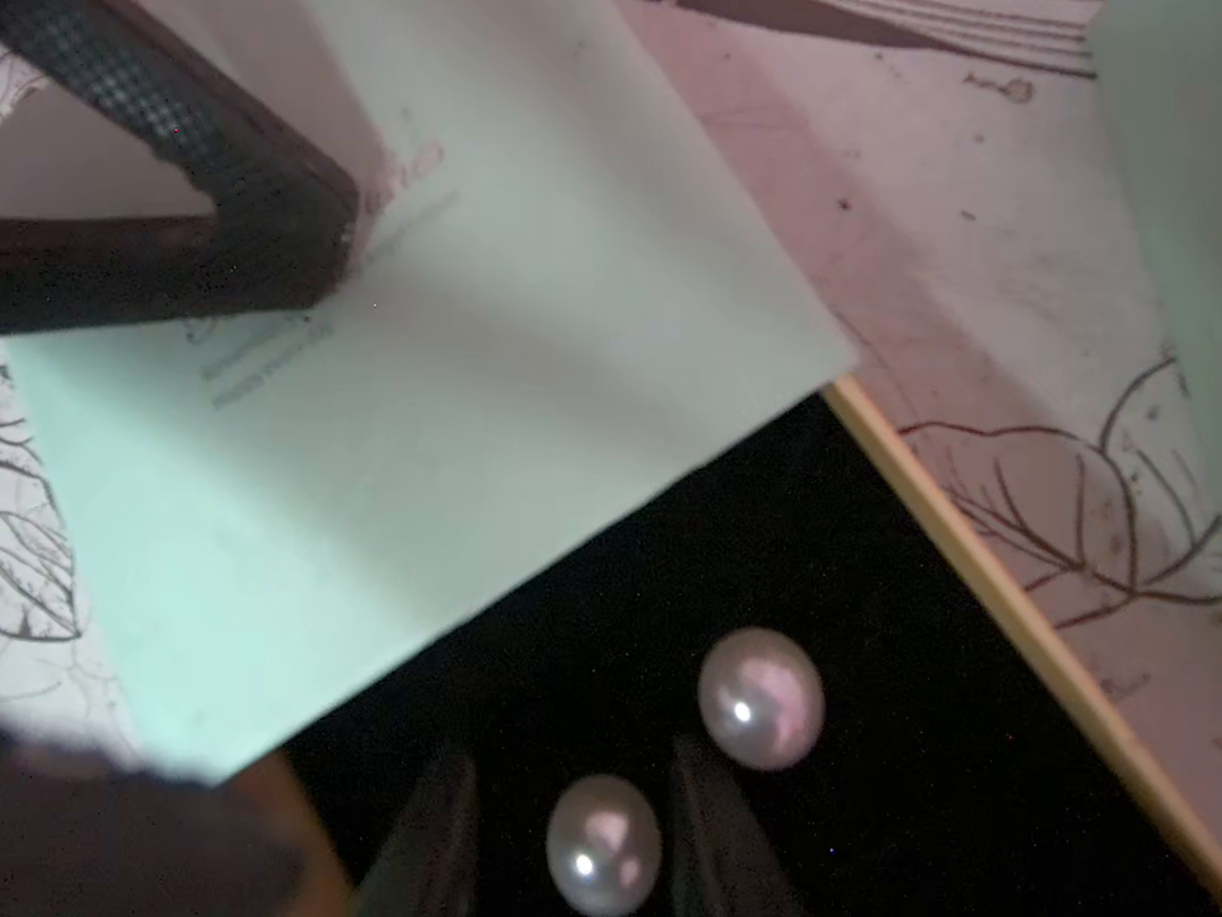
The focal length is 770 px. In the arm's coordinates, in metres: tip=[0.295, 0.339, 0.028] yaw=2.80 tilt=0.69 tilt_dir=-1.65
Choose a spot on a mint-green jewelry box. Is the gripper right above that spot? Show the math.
Mint-green jewelry box: pixel (445, 344)
Going straight down, the gripper lands at: (577, 789)
Error right in the image ≈ -0.012 m
Error up in the image ≈ 0.050 m
Image right, in the arm's axes = (cos(yaw), sin(yaw)) = (cos(2.80), sin(2.80)) = (-0.942, 0.335)
Image up, in the arm's axes = (-sin(yaw), cos(yaw)) = (-0.335, -0.942)
Move = error right × image right + error up × image up = -0.012 × (-0.942, 0.335) + 0.050 × (-0.335, -0.942) = (-0.005, -0.051) m
Goal = tip + move = (0.295, 0.339) + (-0.005, -0.051) = (0.290, 0.288) m
Length of the move = √((-0.005)² + (-0.051)²) = 0.051 m
Lined up (within 0.02 m)? 0.051 ≥ 0.02, so no
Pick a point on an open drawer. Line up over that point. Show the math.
Open drawer: pixel (953, 583)
Going straight down, the gripper lands at: (577, 789)
Error right in the image ≈ 0.045 m
Error up in the image ≈ 0.025 m
Image right, in the arm's axes = (cos(yaw), sin(yaw)) = (cos(2.80), sin(2.80)) = (-0.942, 0.335)
Image up, in the arm's axes = (-sin(yaw), cos(yaw)) = (-0.335, -0.942)
Move = error right × image right + error up × image up = 0.045 × (-0.942, 0.335) + 0.025 × (-0.335, -0.942) = (-0.051, -0.008) m
Goal = tip + move = (0.295, 0.339) + (-0.051, -0.008) = (0.244, 0.331) m
Length of the move = √((-0.051)² + (-0.008)²) = 0.052 m
Lined up already (within 0.02 m)? 0.052 ≥ 0.02, so no
